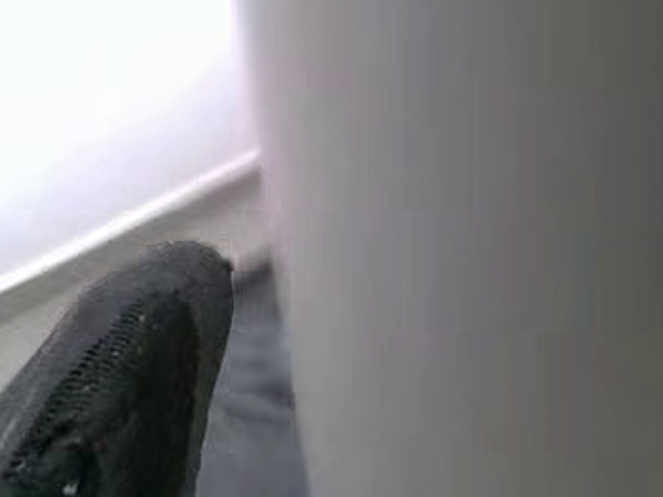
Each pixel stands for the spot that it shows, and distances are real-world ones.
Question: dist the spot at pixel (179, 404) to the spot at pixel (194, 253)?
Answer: 1.5cm.

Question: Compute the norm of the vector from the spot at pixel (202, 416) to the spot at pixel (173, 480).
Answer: 0.8cm.

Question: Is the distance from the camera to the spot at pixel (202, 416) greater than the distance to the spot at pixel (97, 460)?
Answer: Yes.

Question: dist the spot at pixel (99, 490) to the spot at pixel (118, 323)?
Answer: 1.5cm.

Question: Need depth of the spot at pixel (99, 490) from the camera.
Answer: 6.9cm.

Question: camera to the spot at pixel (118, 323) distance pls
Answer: 7.4cm.

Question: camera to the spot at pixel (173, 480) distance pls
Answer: 8.4cm.

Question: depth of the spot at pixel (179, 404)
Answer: 8.1cm.

